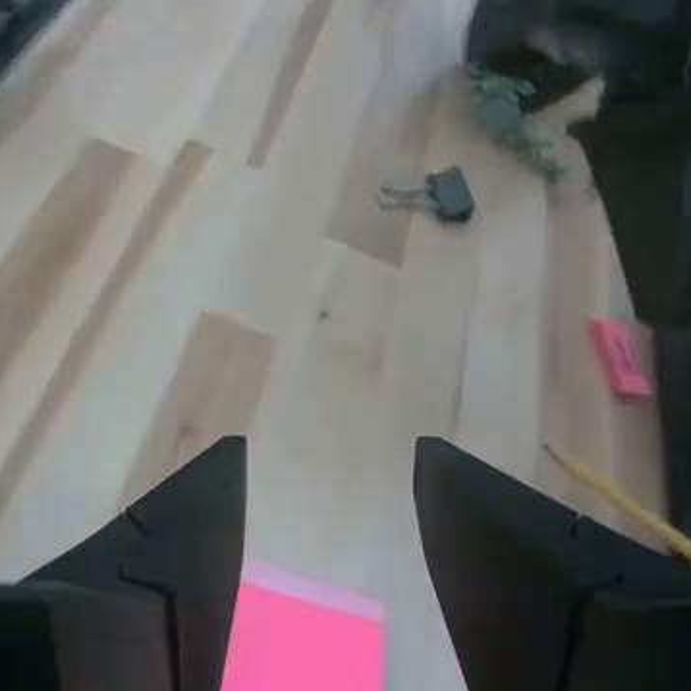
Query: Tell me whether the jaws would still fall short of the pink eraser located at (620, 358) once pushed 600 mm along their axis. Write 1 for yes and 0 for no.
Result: 0
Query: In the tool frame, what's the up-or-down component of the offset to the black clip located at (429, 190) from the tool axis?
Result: 14 mm up
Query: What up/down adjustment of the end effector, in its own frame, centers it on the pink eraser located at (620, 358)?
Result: 71 mm down
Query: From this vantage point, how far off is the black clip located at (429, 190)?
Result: ~379 mm
